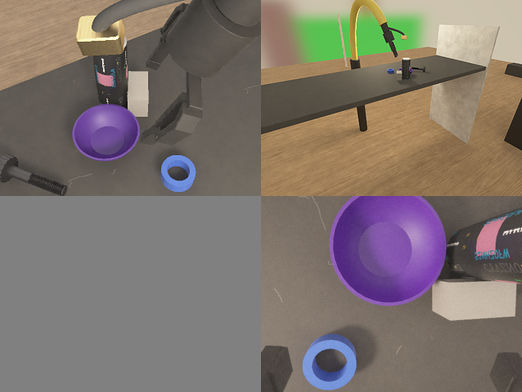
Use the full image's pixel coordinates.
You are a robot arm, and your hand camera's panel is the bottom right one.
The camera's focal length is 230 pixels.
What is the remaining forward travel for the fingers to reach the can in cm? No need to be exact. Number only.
7
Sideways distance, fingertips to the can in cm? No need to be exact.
right 7
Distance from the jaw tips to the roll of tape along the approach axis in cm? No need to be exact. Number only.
7
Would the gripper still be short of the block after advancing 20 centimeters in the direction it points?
No.
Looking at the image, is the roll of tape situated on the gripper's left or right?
left
